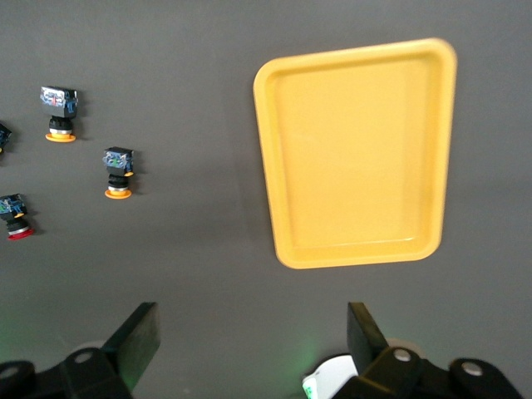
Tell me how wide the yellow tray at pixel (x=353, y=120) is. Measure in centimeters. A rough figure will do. 27 centimeters
